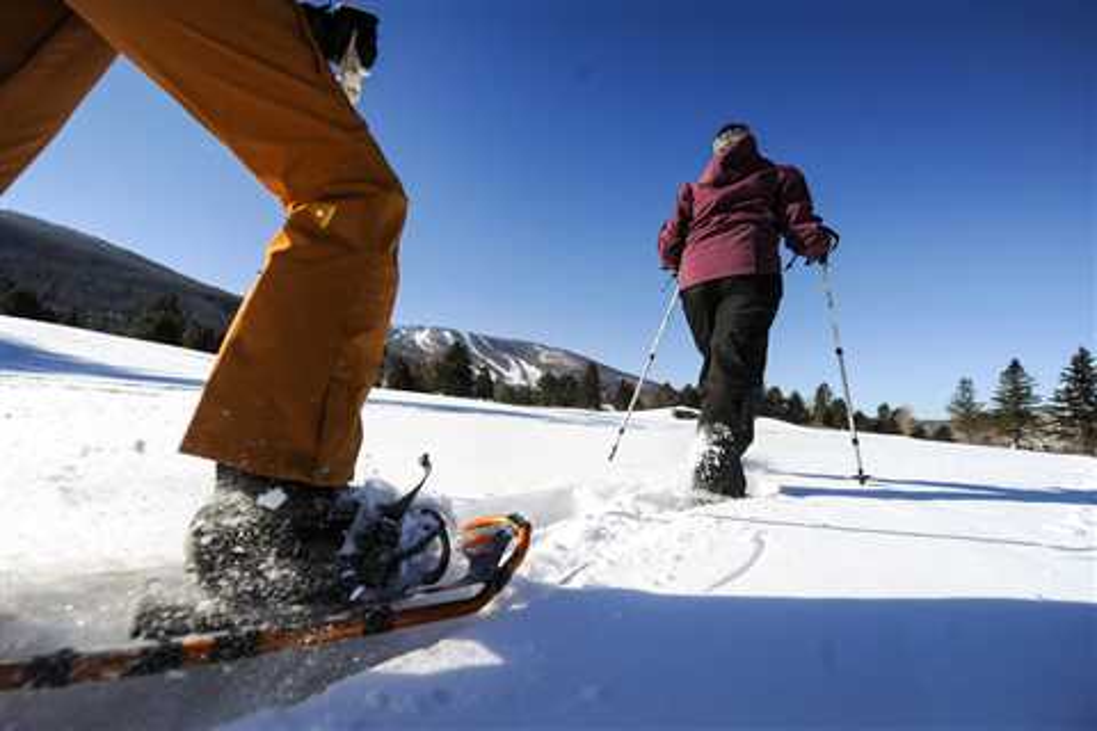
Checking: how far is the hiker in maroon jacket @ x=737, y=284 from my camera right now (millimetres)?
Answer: Its depth is about 2834 mm.
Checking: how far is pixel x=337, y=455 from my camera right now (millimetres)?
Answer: Its depth is about 1356 mm.
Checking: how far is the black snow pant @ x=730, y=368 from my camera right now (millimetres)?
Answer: Its depth is about 2695 mm.
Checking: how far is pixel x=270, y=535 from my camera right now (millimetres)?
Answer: Its depth is about 1320 mm.
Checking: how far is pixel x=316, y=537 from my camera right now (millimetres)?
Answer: Its depth is about 1352 mm.
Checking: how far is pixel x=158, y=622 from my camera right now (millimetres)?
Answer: Its depth is about 1273 mm.
